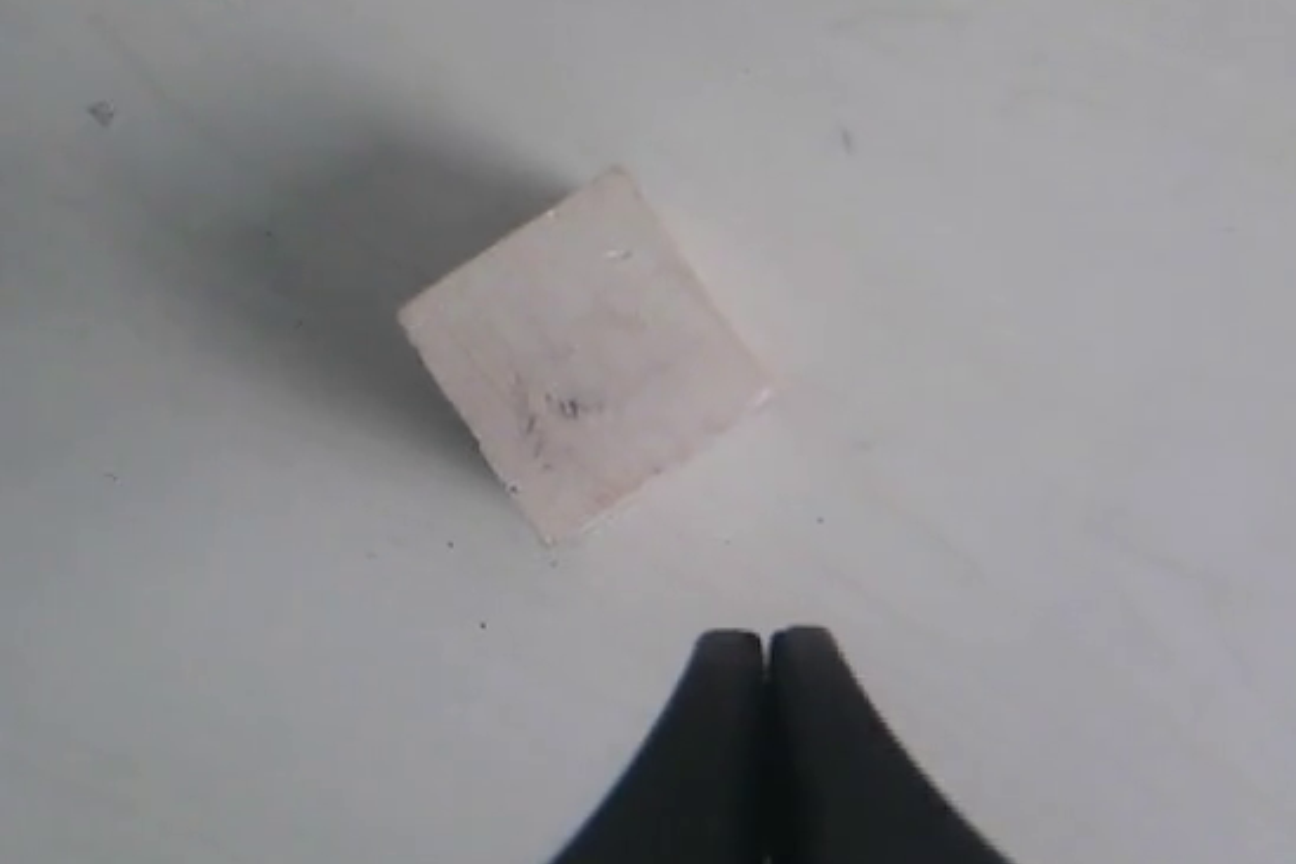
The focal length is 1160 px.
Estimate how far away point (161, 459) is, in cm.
20.1
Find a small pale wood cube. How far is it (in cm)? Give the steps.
Position in the image: (591, 367)
Endpoints: (508, 238), (662, 471)
Size in pixels = sqrt((662 - 508)**2 + (471 - 238)**2) = 279 px
Real size ~ 3.9 cm
Depth = focal length * real size / size in pixels = 1160 * 3.9 / 279 = 16.2 cm
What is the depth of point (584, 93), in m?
0.20
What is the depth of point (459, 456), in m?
0.20
